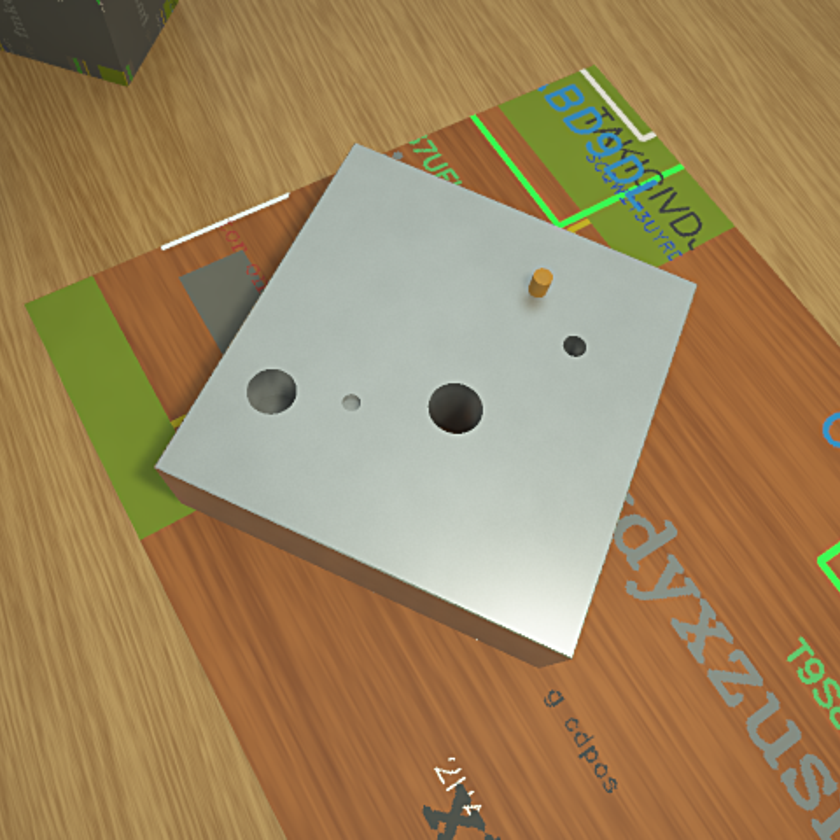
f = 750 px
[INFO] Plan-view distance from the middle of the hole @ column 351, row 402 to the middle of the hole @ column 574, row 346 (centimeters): 8.9
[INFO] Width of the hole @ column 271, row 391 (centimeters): 1.8
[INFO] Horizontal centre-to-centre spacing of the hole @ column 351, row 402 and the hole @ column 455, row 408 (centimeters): 3.8
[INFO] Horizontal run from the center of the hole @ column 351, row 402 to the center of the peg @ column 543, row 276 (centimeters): 8.8
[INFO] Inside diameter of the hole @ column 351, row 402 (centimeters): 0.7
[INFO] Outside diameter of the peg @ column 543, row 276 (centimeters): 0.8
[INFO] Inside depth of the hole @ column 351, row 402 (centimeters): 0.4
